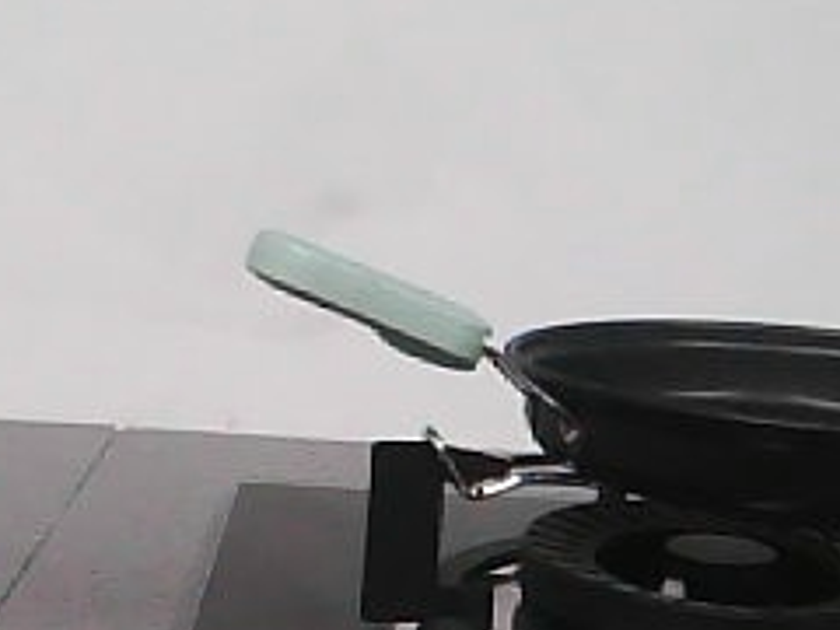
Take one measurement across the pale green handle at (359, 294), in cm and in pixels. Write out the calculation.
Actual size ~ 6.5 cm
Edges: (252, 245), (484, 351)
Size in pixels = sqrt((484 - 252)**2 + (351 - 245)**2) = 255 px
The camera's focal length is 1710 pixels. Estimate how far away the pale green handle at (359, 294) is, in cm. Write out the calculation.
Depth = focal length * actual size / size in pixels = 1710 * 6.5 / 255 = 43.6 cm
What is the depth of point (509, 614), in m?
0.475
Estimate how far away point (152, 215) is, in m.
0.730
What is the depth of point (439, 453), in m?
0.448
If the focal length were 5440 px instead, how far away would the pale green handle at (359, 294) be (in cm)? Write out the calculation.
Depth = focal length * actual size / size in pixels = 5440 * 6.5 / 255 = 138.7 cm
